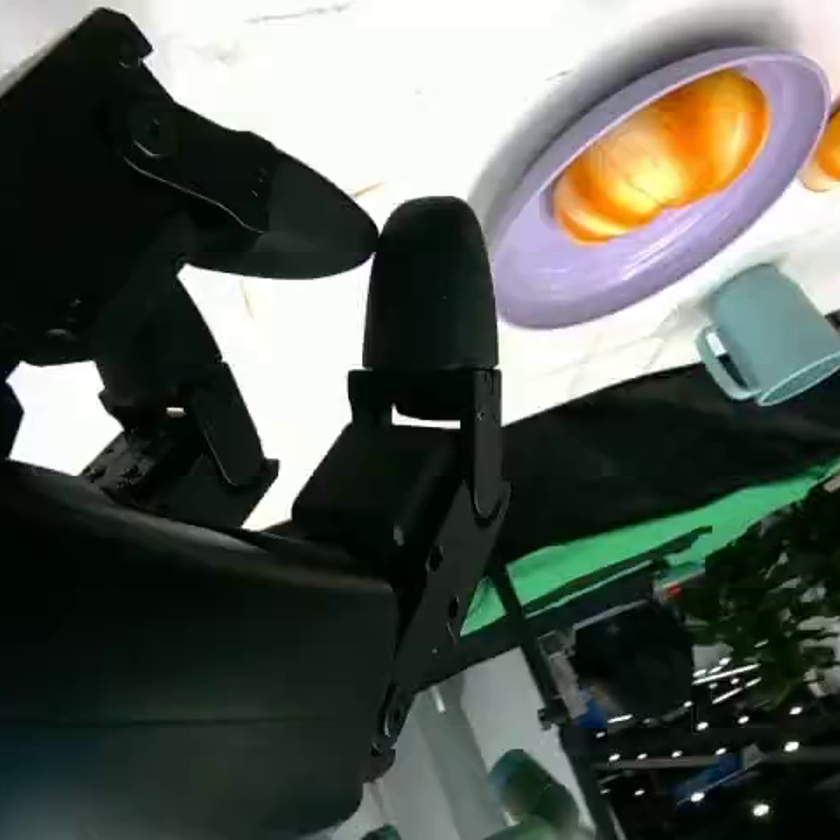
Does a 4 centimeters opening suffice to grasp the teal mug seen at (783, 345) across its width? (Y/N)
N.
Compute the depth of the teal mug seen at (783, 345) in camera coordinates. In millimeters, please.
524 millimeters.
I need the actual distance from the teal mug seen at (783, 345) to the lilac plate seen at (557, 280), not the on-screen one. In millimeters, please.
223 millimeters.
